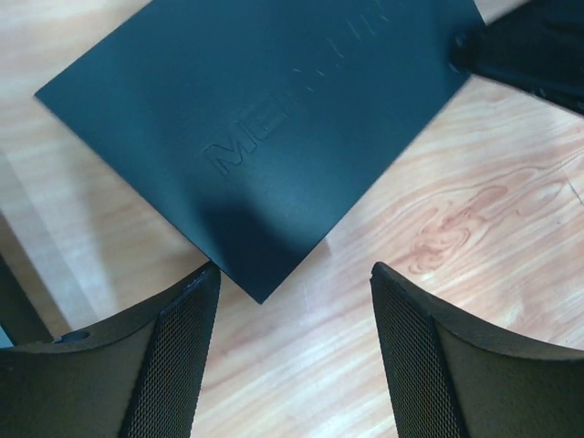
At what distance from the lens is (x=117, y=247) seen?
137mm

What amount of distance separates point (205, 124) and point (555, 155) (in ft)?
0.731

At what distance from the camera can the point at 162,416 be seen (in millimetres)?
85

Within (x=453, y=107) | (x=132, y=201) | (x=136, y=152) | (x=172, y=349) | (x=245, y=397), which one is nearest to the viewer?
(x=172, y=349)

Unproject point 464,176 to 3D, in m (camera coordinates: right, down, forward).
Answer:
(0.094, -0.025, 0.199)

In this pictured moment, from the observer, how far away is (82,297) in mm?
134

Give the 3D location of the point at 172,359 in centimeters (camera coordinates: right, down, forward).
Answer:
(-3.3, 3.6, 9.1)

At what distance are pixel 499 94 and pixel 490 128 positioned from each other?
2.0 centimetres

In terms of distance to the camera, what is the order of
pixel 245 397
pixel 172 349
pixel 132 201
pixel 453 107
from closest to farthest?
pixel 172 349, pixel 132 201, pixel 245 397, pixel 453 107

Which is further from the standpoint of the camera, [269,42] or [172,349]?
[269,42]

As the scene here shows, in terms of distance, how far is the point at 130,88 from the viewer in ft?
0.365

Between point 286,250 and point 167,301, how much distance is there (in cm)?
5.2

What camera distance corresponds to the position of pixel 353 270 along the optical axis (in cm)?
17.9

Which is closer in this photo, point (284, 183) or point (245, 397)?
point (284, 183)

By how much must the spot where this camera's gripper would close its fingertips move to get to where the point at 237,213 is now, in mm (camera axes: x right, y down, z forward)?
(-20, -23, -22)

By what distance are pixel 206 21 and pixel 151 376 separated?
107 millimetres

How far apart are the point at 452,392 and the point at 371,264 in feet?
0.369

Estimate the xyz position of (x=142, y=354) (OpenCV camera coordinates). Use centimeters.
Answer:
(-3.3, 2.8, 7.4)

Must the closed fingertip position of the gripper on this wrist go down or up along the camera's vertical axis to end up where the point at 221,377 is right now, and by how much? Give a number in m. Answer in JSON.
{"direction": "down", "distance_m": 0.050}

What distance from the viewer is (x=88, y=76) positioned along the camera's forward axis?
10.8 cm

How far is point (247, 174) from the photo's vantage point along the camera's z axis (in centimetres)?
12.7

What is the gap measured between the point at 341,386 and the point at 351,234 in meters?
0.081

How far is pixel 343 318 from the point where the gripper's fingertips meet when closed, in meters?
0.049

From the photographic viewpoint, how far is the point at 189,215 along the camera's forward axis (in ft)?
0.397

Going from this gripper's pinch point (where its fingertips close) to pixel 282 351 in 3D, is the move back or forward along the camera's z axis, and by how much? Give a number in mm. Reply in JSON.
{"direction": "forward", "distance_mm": 21}

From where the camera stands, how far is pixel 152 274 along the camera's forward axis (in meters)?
0.143

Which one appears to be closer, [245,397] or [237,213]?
[237,213]
